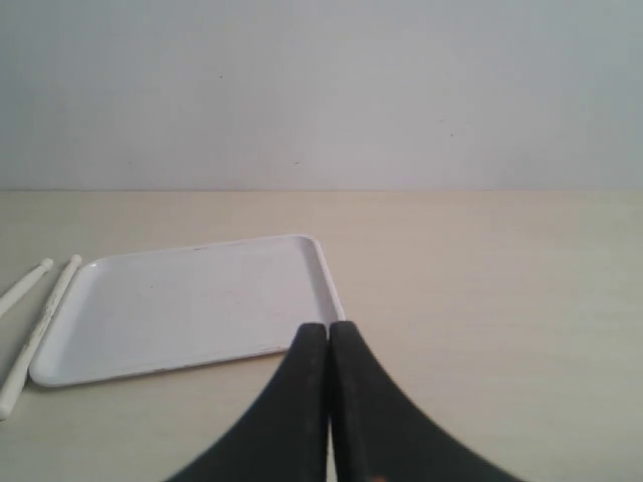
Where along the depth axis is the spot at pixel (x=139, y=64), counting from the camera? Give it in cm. Roughly 65 centimeters
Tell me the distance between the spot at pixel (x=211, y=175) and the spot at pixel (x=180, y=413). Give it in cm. Roughly 42 centimeters
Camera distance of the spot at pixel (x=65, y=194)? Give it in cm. Roughly 75 centimeters
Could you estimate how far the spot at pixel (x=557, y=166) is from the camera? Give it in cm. Roughly 66 centimeters
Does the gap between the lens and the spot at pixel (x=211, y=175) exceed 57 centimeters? Yes
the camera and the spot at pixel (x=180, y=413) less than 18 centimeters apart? No
